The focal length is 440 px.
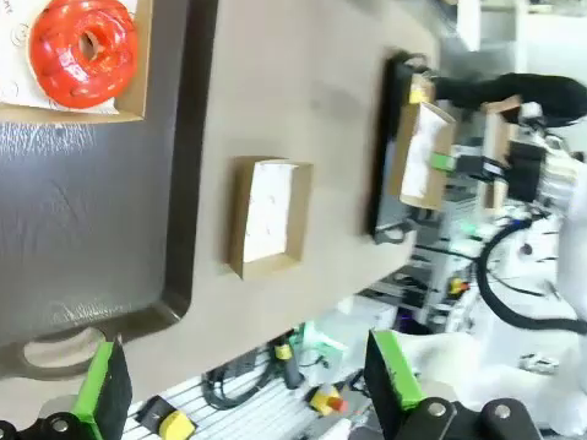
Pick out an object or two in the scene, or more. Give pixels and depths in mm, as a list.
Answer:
- red donut [85,47]: 301 mm

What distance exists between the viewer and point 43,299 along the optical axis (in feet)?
1.10

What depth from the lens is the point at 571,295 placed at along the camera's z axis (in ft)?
1.91

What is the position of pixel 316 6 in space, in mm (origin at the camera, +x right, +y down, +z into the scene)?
(40, -321, 621)

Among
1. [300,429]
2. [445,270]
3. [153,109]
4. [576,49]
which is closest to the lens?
[153,109]

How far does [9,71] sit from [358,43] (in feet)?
2.04

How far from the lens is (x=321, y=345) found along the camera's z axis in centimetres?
109.2

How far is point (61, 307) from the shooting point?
352 millimetres

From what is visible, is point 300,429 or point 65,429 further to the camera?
point 300,429

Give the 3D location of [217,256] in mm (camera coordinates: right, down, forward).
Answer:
(-91, 45, 528)

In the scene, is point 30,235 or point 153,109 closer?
point 30,235

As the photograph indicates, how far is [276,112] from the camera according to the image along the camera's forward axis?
58.0 centimetres

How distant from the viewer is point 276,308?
666mm

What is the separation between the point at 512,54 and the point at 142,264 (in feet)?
14.21

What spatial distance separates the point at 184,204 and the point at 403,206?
676 mm

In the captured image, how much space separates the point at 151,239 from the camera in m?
0.43

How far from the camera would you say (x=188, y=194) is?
43.5 centimetres

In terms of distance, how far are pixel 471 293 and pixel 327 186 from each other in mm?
2348
